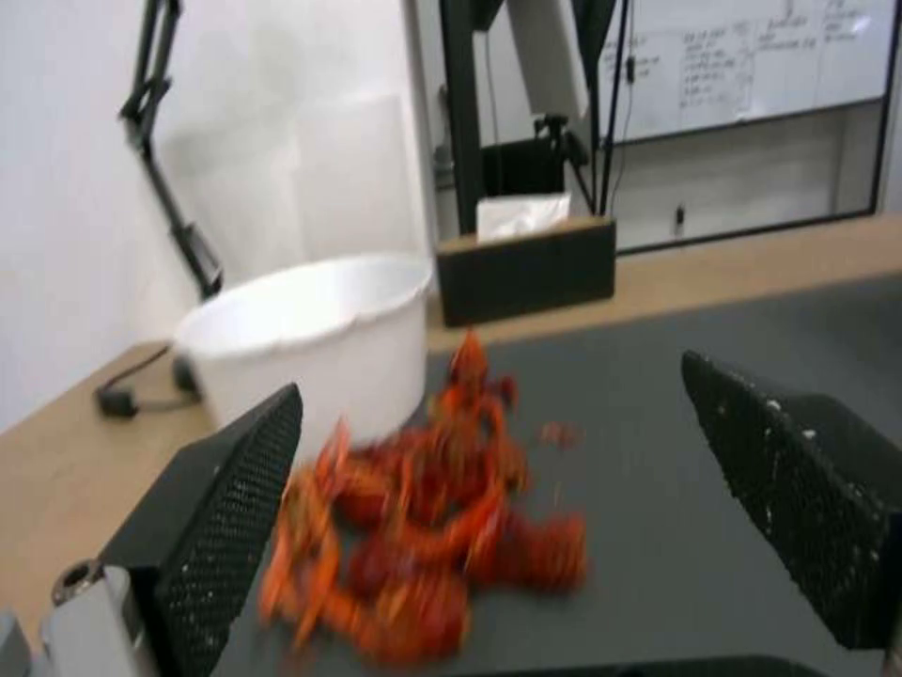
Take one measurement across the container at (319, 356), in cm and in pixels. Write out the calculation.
Real size ~ 18.5 cm
Endpoints: (203, 392), (425, 325)
Apparent size = sqrt((425 - 203)**2 + (392 - 325)**2) = 232 px
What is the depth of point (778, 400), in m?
0.088
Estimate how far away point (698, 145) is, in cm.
272.8
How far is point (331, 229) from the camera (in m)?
0.688
